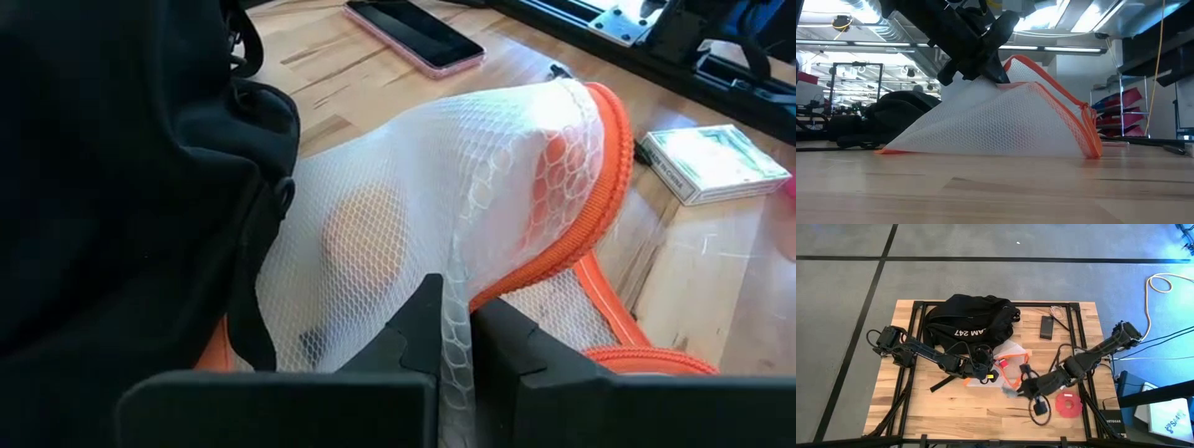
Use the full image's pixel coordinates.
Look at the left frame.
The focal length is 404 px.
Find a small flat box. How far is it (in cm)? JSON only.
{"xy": [709, 162], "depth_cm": 31.6}
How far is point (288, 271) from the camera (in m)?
0.21
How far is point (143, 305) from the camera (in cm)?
16.5
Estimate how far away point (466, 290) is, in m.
0.09
